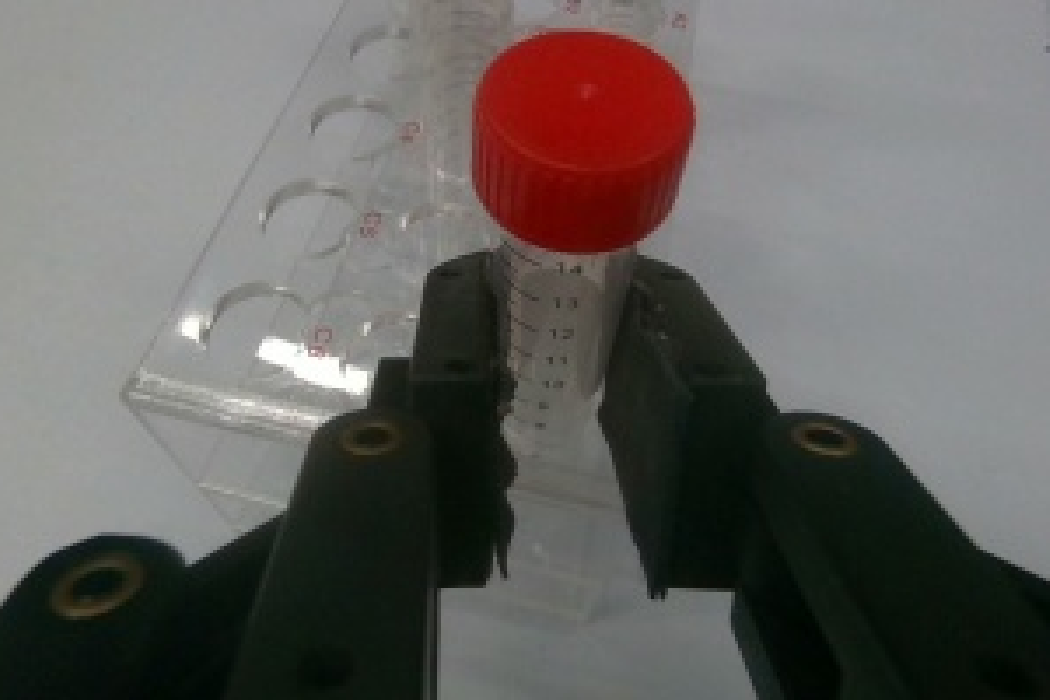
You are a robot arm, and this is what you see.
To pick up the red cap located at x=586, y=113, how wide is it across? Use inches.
0.7 inches.
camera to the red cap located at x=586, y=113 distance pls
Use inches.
2.5 inches.
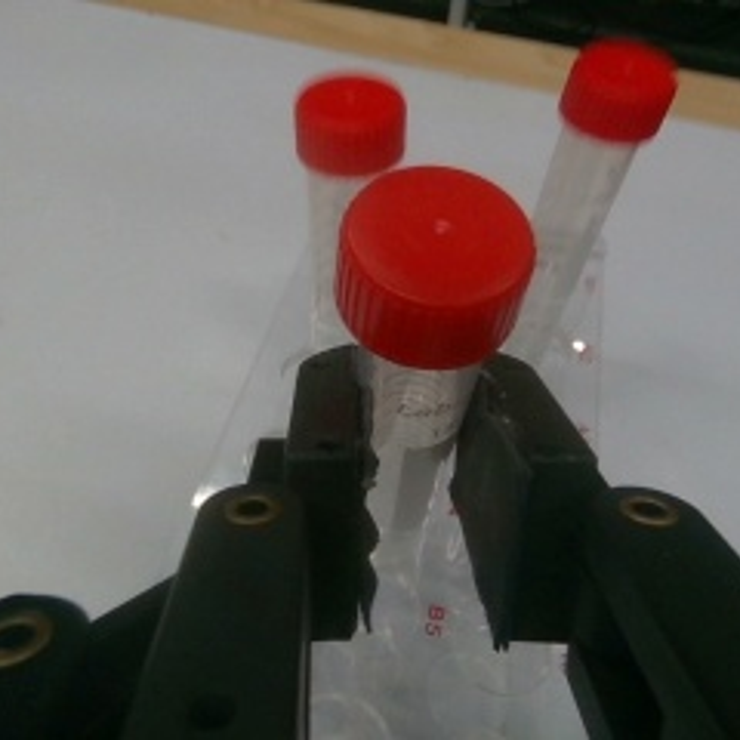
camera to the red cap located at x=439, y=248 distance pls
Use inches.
2.6 inches.
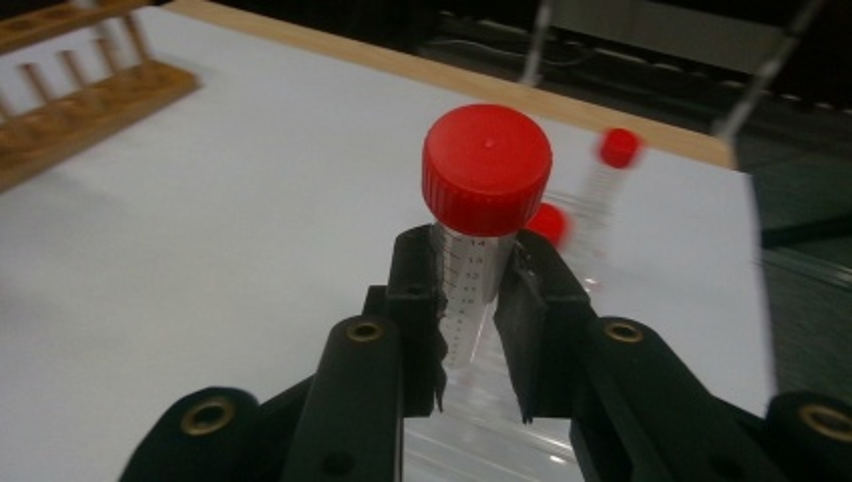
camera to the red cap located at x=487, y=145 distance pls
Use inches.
2.7 inches.
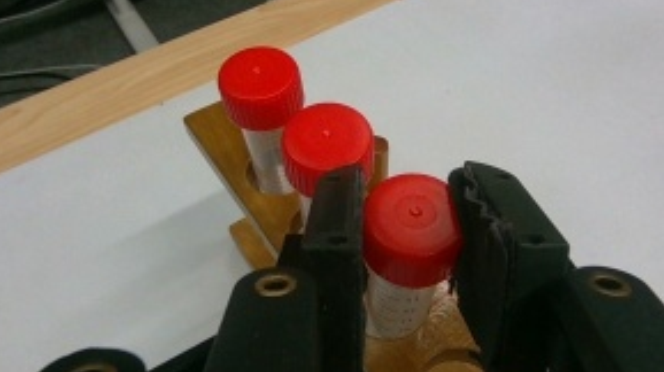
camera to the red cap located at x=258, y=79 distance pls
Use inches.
4.8 inches.
